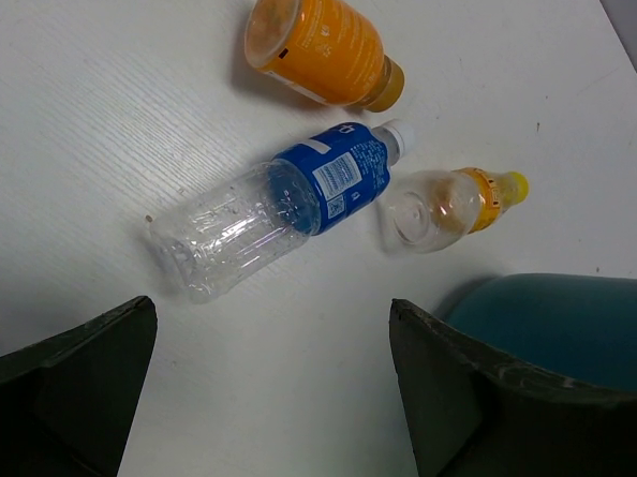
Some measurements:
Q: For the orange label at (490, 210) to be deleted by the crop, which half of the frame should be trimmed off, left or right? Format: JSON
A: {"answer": "right"}
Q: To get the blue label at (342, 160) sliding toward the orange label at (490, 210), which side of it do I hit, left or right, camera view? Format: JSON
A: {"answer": "left"}
